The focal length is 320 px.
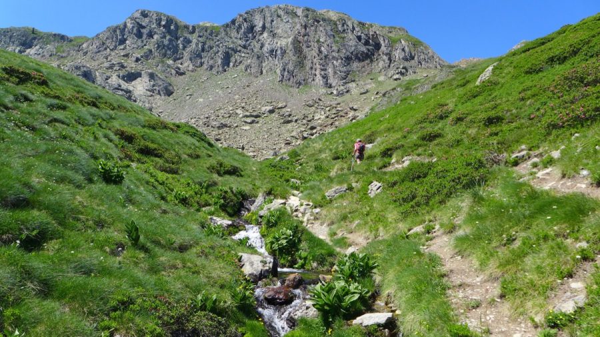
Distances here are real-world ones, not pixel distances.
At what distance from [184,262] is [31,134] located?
10675 millimetres

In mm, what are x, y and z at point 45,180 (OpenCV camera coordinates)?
(-8679, 421, 10781)

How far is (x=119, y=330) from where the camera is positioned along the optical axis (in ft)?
23.0

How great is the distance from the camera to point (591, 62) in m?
17.8

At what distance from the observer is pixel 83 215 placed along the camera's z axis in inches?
411

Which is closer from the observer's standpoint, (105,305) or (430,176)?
(105,305)

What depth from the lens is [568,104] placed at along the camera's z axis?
1534 cm

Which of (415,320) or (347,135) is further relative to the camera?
(347,135)

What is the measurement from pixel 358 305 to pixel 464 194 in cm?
674

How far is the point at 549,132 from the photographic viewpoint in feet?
47.6

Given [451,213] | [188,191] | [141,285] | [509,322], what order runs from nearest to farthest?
1. [509,322]
2. [141,285]
3. [451,213]
4. [188,191]

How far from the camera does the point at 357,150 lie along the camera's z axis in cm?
2502

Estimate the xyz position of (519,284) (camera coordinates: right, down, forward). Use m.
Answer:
(5.08, 2.67, 7.30)

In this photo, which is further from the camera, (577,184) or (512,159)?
(512,159)

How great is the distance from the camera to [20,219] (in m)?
8.35

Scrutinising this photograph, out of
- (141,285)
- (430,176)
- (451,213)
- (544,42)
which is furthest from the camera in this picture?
(544,42)

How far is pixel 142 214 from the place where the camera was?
42.9 feet

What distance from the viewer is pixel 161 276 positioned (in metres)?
9.52

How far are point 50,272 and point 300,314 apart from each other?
672cm

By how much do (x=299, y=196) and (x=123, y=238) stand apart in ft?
44.0

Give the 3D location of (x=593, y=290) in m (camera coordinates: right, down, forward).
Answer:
(5.60, 2.33, 6.02)

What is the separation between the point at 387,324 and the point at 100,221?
9693mm

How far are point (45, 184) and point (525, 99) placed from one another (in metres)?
24.1
